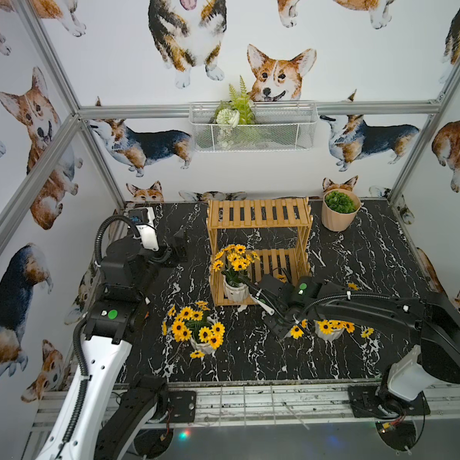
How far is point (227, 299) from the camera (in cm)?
92.5
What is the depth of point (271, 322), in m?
0.722
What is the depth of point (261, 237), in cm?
112.2
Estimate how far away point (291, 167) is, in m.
1.147
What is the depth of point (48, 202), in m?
0.804
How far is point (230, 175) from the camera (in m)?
1.212
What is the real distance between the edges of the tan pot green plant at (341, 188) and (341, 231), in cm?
16.7
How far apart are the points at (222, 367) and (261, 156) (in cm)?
75.1
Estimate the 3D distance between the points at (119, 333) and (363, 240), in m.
0.931
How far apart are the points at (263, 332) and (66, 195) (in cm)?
74.3
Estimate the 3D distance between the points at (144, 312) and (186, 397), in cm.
39.2
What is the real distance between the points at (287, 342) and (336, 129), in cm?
74.5
